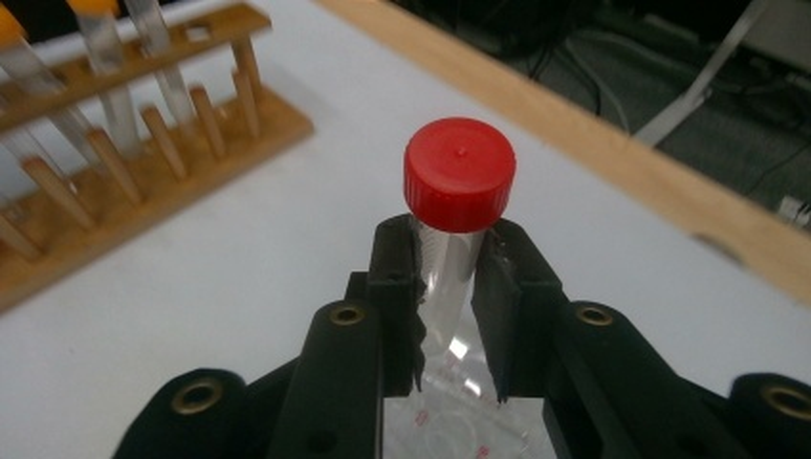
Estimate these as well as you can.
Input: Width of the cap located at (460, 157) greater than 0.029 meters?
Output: no
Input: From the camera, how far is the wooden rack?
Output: 0.254 meters
